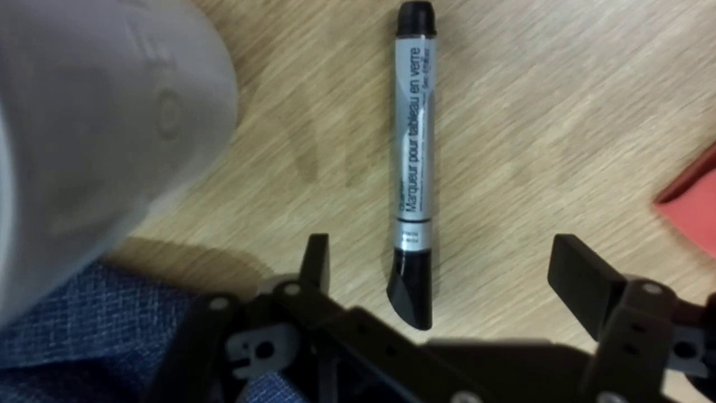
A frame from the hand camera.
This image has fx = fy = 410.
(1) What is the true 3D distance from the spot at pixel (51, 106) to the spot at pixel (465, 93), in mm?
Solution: 148 mm.
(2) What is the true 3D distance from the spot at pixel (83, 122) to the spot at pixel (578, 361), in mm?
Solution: 107 mm.
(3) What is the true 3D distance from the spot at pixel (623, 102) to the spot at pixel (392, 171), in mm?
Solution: 102 mm.
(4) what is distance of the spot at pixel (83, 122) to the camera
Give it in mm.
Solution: 67 mm.
